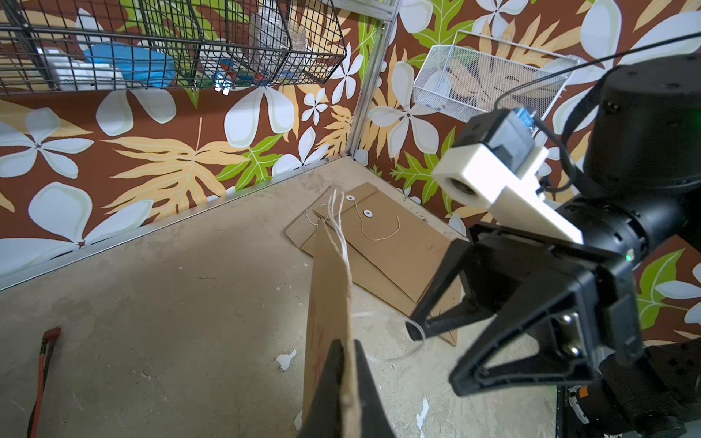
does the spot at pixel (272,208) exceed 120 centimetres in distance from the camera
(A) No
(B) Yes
A
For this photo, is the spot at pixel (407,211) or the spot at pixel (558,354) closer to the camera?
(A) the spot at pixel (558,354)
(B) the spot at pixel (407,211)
A
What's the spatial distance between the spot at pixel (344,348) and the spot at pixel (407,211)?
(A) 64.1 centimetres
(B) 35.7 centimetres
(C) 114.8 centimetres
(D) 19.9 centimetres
A
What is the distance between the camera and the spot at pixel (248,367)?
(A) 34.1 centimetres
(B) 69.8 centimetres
A
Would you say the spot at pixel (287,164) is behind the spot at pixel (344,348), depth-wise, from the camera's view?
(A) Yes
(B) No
A
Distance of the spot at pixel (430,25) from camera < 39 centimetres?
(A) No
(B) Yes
A
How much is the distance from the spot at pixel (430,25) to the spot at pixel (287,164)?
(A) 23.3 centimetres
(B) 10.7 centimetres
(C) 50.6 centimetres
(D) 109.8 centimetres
C
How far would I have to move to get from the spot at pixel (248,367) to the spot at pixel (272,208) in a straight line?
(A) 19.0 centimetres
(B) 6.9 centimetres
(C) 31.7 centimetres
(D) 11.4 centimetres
C
